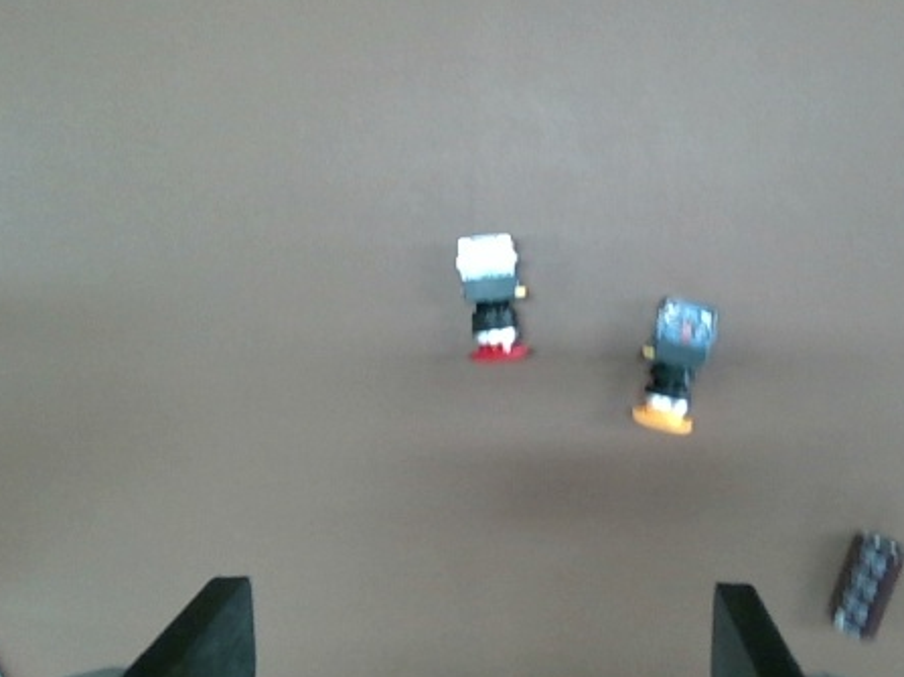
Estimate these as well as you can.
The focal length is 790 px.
How far forward is the yellow-orange-capped button located at column 673, row 365, measured from the fingertips along where the gripper points in centimetres? No need to be exact. Digits only. 33
does the gripper's pointing line pass within 5 centimeters of the yellow-orange-capped button located at column 673, row 365
(Y/N) N
